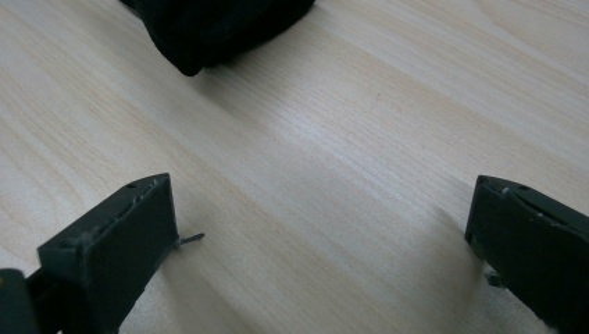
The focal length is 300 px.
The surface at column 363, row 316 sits 0.088 m from the camera.
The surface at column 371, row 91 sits 0.123 m from the camera.
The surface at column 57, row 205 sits 0.102 m from the camera.
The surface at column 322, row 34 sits 0.137 m from the camera.
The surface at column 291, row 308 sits 0.089 m from the camera.
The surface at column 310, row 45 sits 0.134 m from the camera.
